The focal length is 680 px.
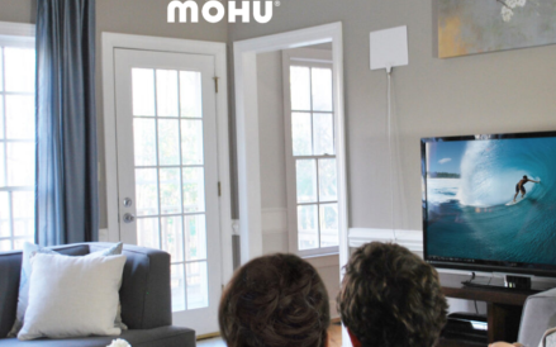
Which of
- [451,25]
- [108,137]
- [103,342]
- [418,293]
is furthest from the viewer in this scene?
[108,137]

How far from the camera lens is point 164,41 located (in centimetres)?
489

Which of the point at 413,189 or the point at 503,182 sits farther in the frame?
the point at 413,189

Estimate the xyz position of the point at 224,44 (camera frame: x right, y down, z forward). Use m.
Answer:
(-0.41, -0.98, 5.19)

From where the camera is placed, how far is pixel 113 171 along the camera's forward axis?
15.2 feet

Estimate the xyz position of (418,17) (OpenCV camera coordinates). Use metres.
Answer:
(0.83, -0.92, 4.05)

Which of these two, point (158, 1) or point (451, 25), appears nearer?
point (451, 25)

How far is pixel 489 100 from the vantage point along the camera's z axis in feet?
12.4

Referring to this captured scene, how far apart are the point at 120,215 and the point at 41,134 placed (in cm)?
81

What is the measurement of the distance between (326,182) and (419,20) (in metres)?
1.95

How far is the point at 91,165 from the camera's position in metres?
4.35

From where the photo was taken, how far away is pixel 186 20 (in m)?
5.02

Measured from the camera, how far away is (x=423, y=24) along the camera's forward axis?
159 inches

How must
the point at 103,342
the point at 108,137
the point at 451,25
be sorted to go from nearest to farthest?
1. the point at 103,342
2. the point at 451,25
3. the point at 108,137

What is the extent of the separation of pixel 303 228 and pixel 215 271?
86cm

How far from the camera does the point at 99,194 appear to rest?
15.0 feet

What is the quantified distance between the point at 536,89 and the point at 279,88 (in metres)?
2.33

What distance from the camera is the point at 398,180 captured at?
163 inches

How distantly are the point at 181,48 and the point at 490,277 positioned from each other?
2699mm

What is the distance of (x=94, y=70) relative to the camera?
4.41m

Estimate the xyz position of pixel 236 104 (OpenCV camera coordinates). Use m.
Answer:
(-0.32, -0.52, 5.13)

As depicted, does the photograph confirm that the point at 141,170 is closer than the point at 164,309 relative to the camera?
No

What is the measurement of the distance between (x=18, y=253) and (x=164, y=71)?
75.4 inches
